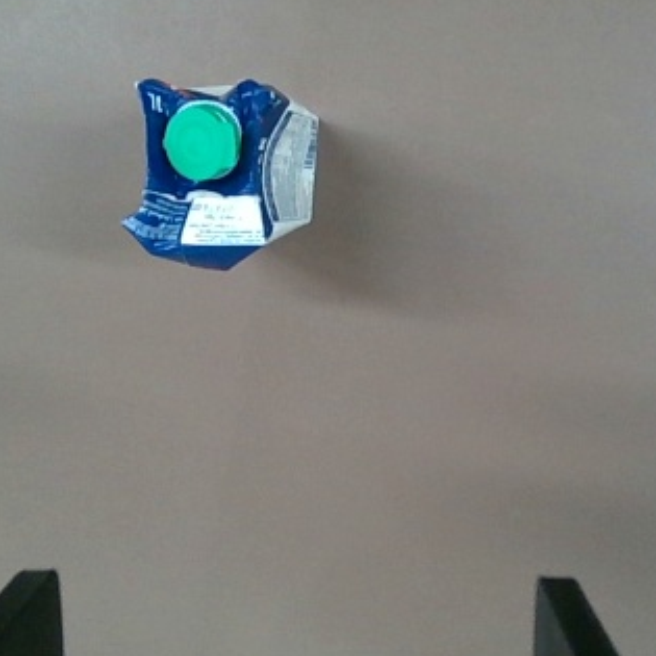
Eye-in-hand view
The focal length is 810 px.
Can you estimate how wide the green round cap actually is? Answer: 3.4 centimetres
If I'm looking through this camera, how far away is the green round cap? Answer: 33.7 centimetres
